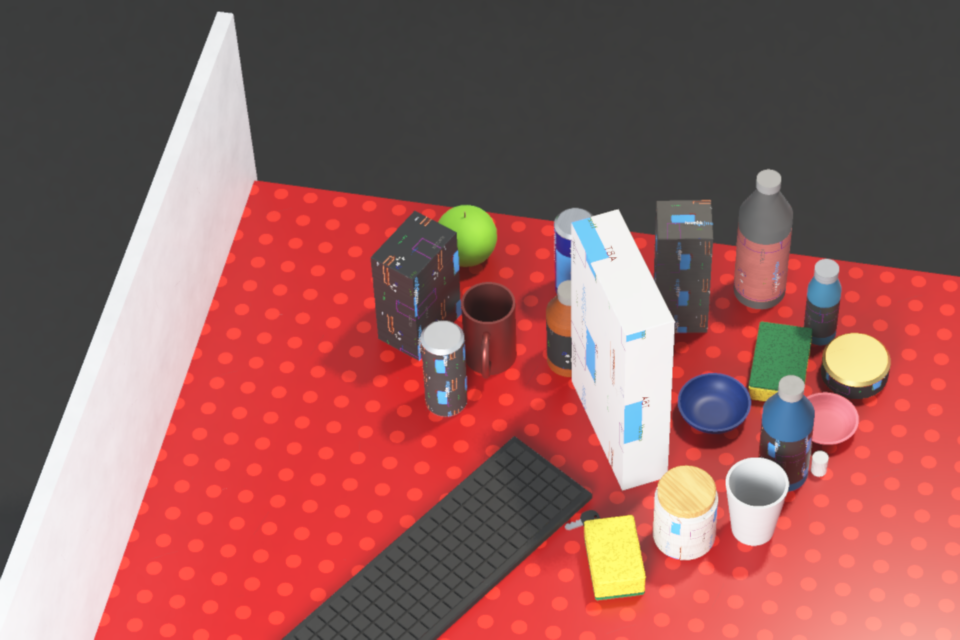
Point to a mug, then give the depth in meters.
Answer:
(489, 328), 3.206 meters

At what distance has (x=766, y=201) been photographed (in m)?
3.199

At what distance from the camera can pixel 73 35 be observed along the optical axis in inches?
182.94

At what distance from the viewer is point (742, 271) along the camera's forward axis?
329.5 cm

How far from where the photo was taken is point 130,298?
9.852 ft

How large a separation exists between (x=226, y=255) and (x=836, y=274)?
2.638ft

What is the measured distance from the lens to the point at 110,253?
432.1 centimetres

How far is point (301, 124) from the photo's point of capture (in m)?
4.492

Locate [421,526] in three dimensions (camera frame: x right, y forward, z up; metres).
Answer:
(-0.071, 3.117, -0.249)

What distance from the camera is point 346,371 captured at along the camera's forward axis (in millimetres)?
3290

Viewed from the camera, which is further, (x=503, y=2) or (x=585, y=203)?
(x=503, y=2)

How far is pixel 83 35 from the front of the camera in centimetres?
464.6

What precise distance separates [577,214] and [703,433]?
0.319 metres

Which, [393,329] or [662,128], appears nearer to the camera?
[393,329]

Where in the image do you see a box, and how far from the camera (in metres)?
(621,348), 2.962 metres

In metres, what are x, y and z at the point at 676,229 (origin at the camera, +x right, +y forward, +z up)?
(0.241, 3.179, 0.111)

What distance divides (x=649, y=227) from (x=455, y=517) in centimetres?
129.7

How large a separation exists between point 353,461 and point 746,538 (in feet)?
1.624

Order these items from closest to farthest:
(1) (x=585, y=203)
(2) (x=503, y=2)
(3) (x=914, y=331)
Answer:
(3) (x=914, y=331) → (1) (x=585, y=203) → (2) (x=503, y=2)
